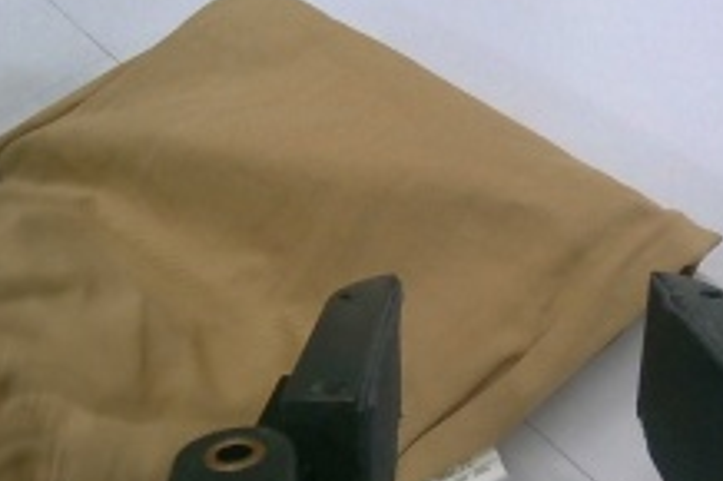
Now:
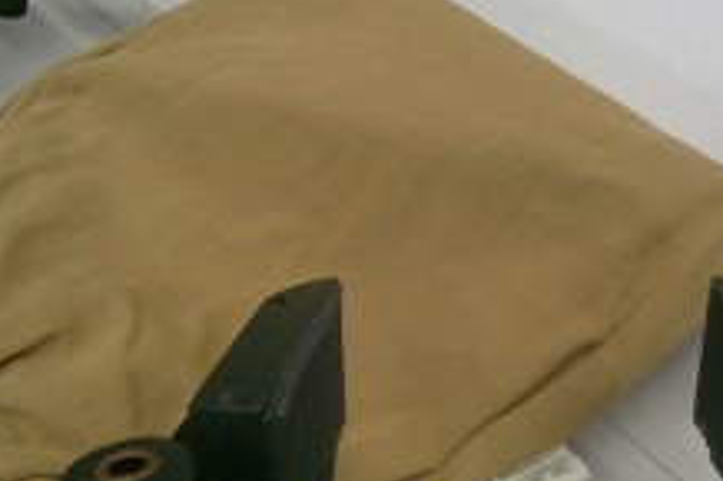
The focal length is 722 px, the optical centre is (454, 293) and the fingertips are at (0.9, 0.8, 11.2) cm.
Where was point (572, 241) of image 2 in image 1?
[498, 262]
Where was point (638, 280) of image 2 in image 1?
[556, 295]
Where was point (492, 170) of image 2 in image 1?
[426, 202]
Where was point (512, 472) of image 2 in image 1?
[447, 475]
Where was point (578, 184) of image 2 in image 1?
[502, 210]
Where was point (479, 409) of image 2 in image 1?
[420, 418]
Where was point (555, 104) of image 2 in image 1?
[479, 138]
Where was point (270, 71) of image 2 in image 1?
[218, 112]
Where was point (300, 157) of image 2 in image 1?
[258, 200]
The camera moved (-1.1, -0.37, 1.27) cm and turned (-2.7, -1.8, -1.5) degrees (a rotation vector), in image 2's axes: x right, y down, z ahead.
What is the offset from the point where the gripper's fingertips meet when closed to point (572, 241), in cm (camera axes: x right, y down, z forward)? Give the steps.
Same point in image 1: (498, 262)
Lens distortion: small
With the camera's turn undone = (498, 262) rotated by (2.7, 1.8, 1.5) degrees = (522, 229)
Parallax in x = 522 - 572 = -50 px
Pixels from centre = 522 - 454 = 68 px
Depth = (focal length * move right - pixels from centre * move ahead) / parallax = (722 * (-1.1) - 68 * 1.27) / (-50) = (-794.2 - 86.36) / (-50) = -880.56 / (-50) = 17.6 cm
Right of the camera = (x - centre x) * depth / focal length = (572 - 454) * 17.6 / 722 = 2.9 cm
Down from the camera = (y - centre y) * depth / focal length = (241 - 293) * 17.6 / 722 = -1.3 cm
Offset = (right, down, depth) - fingertips = (2.9, -1.3, 17.6) - (0.9, 0.8, 11.2) = (2.0, -2.1, 6.4) cm
Between the fingers? no
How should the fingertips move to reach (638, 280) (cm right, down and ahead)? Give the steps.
Same point in image 1: (556, 295)
Lens distortion: small
With the camera's turn undone = (556, 295) rotated by (2.7, 1.8, 1.5) degrees = (580, 264)
Parallax in x = 580 - 638 = -58 px
Pixels from centre = 580 - 454 = 126 px
Depth = (focal length * move right - pixels from centre * move ahead) / parallax = (722 * (-1.1) - 126 * 1.27) / (-58) = (-794.2 - 160.02) / (-58) = -954.22 / (-58) = 16.5 cm
Right of the camera = (x - centre x) * depth / focal length = (638 - 454) * 16.5 / 722 = 4.2 cm
Down from the camera = (y - centre y) * depth / focal length = (280 - 293) * 16.5 / 722 = -0.3 cm
Offset = (right, down, depth) - fingertips = (4.2, -0.3, 16.5) - (0.9, 0.8, 11.2) = (3.3, -1.1, 5.3) cm
Between the fingers? no
